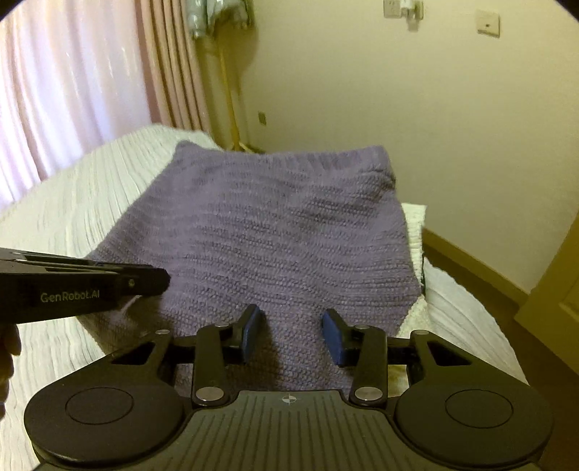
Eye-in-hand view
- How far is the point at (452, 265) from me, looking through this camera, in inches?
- ~44.0 inches
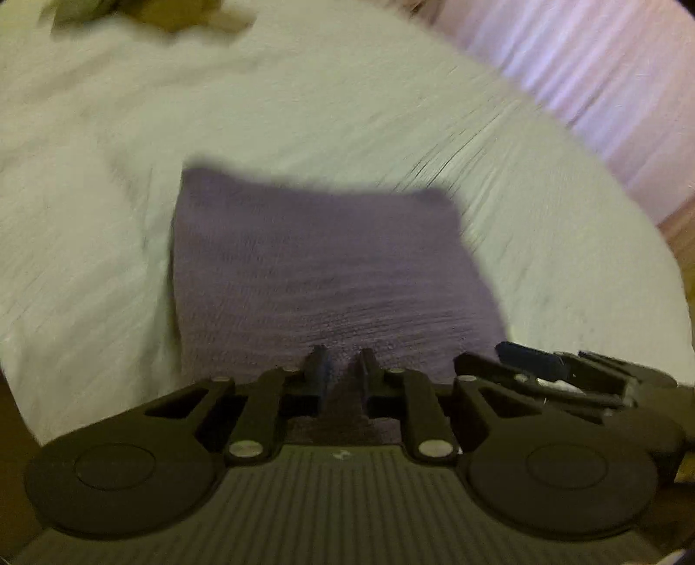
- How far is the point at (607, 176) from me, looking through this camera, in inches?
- ~36.6 inches
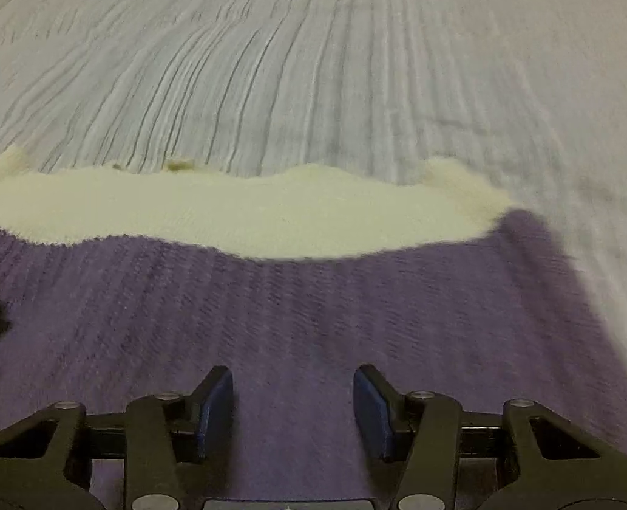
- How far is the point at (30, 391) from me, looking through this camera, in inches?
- ~5.7 inches
